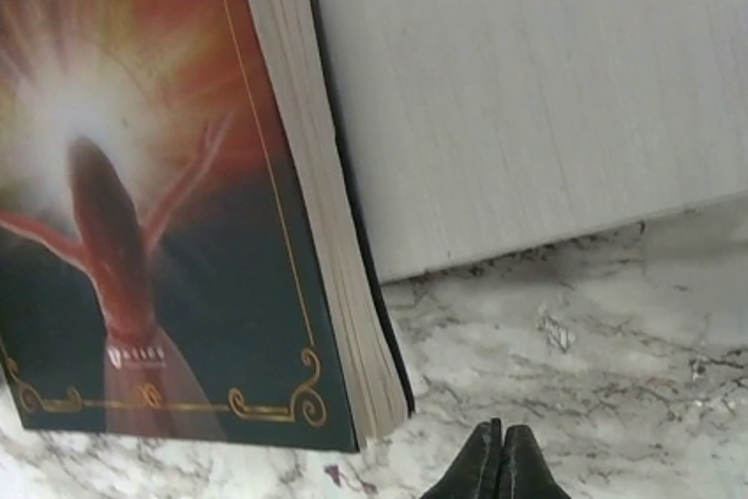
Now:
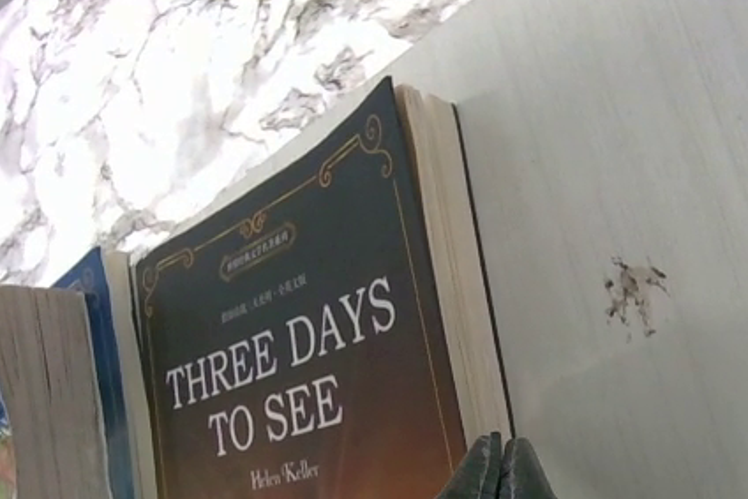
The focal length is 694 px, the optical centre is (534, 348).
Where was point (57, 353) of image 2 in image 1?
out of view
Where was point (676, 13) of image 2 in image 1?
out of view
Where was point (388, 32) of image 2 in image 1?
out of view
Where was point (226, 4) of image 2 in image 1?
out of view
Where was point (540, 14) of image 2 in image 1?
out of view
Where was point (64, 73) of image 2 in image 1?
out of view
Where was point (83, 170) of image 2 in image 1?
out of view
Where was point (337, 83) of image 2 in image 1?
out of view
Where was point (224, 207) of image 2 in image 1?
out of view
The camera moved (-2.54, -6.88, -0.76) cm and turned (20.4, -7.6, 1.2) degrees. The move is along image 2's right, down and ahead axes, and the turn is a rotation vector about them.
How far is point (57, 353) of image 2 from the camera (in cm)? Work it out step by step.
Same point in image 1: out of view, so can't triangulate
Depth by eye ≈ 24.7 cm
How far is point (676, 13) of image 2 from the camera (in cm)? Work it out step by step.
Same point in image 1: out of view, so can't triangulate
Depth by eye ≈ 14.8 cm
